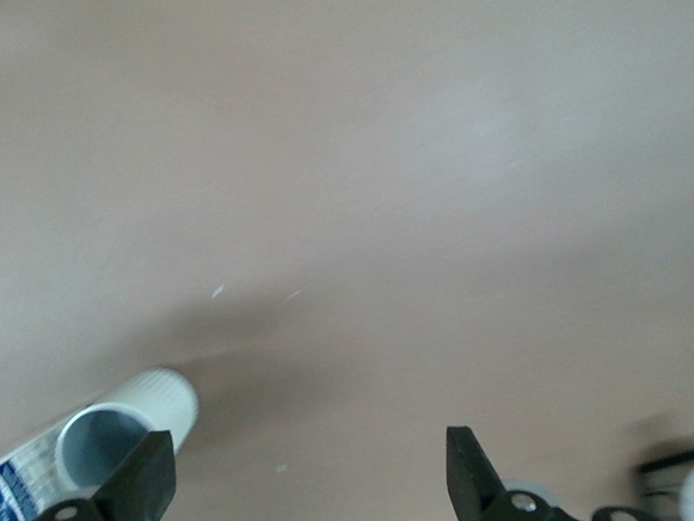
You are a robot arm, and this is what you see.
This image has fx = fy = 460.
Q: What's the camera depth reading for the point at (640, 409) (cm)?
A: about 44.8 cm
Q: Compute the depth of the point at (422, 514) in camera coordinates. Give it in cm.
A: about 45.4 cm
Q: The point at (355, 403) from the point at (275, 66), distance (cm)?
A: about 31.9 cm
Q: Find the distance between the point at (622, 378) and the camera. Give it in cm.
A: about 44.5 cm
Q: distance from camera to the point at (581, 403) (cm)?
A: about 44.7 cm
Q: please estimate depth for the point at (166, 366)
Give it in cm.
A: about 43.4 cm
